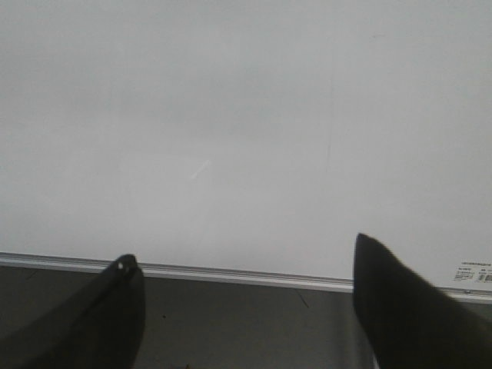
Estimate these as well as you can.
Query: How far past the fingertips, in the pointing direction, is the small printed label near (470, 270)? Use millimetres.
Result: Depth-wise, along the approach, the small printed label near (470, 270) lies in front of the fingers by 234 mm.
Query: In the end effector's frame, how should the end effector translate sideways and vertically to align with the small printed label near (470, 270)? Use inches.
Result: Aligning the claw with the small printed label near (470, 270) in the end effector's frame takes 8.9 in right and 6.2 in down.
